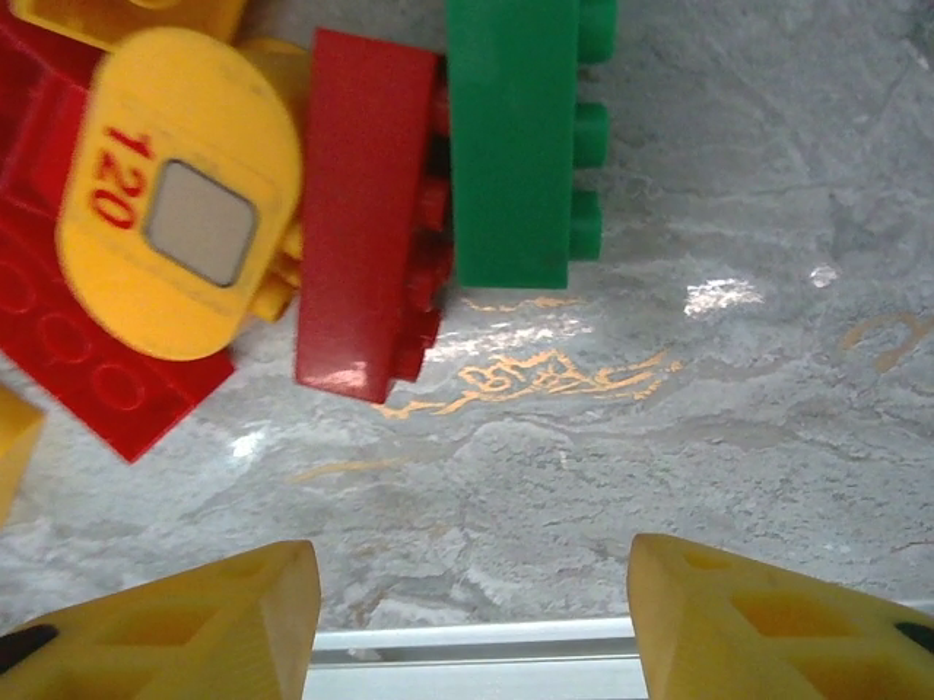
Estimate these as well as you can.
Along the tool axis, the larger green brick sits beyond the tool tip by 23 mm.
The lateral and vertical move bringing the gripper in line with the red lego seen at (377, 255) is 17 mm to the left and 45 mm up.
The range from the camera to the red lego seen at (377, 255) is 99 mm.
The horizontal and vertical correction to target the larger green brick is 7 mm to the right and 65 mm up.
